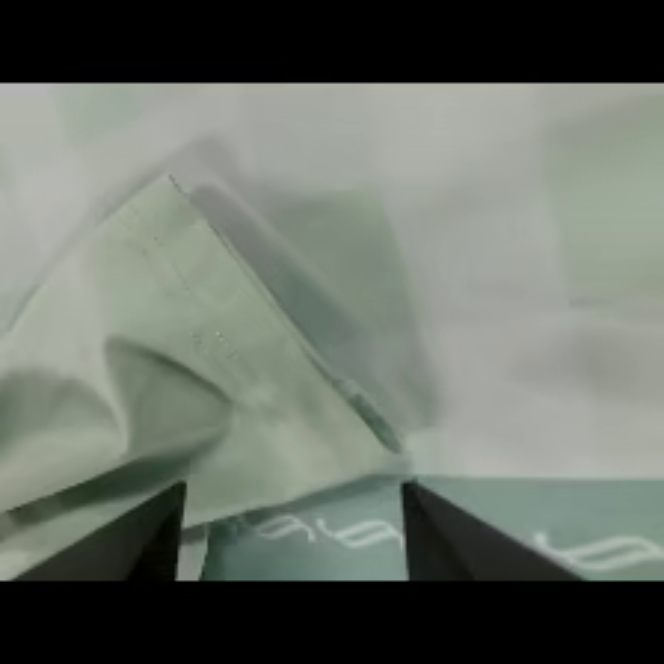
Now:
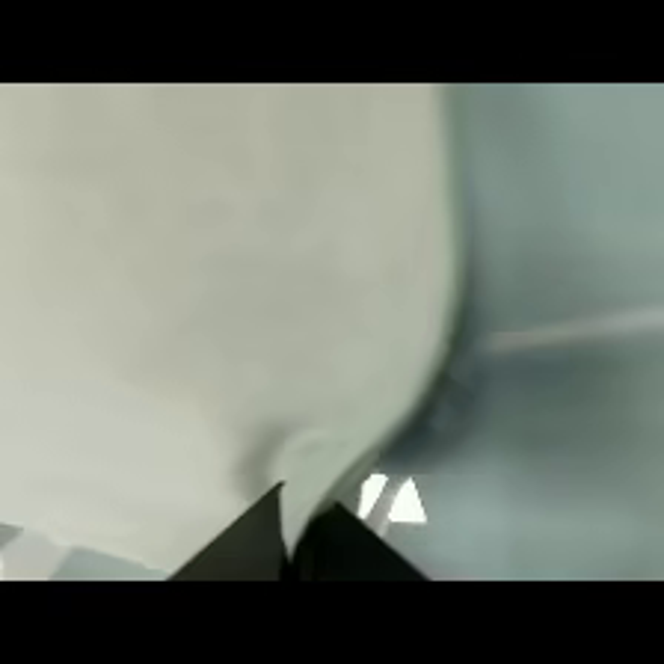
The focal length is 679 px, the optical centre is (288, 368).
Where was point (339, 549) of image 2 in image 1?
on the gripper
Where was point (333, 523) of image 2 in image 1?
on the gripper
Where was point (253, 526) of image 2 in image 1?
on the gripper
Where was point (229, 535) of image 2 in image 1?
on the gripper
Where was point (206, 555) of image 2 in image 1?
on the gripper
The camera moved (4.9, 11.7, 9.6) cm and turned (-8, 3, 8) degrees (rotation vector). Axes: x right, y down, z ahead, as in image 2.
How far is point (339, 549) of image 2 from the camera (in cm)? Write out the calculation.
Match in image 1: it moves with the camera, so can't triangulate
Depth by eye ≈ 14.4 cm
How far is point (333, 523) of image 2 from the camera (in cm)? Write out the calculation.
Match in image 1: it moves with the camera, so can't triangulate
Depth by eye ≈ 15.7 cm
